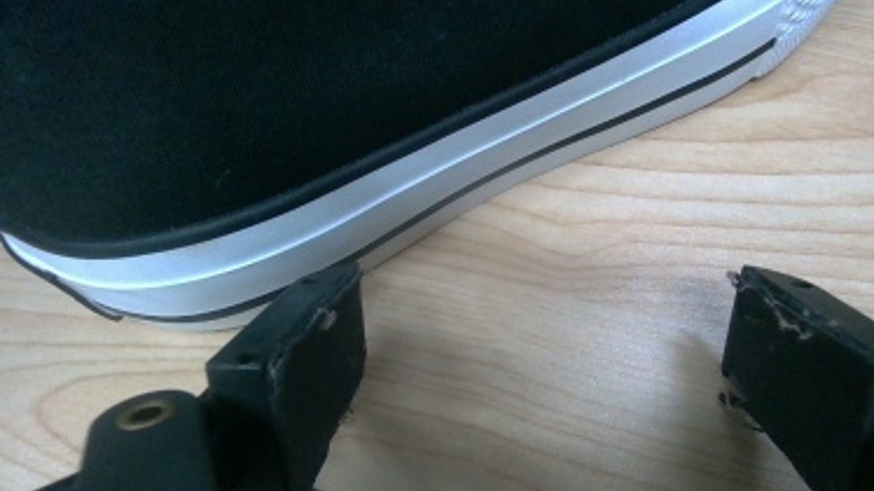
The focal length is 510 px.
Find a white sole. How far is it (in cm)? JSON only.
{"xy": [197, 286], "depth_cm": 8.9}
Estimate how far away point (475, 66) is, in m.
0.093
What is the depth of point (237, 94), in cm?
7.3
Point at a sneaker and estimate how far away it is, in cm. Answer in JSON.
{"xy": [248, 139], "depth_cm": 7.9}
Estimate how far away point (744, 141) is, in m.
0.134
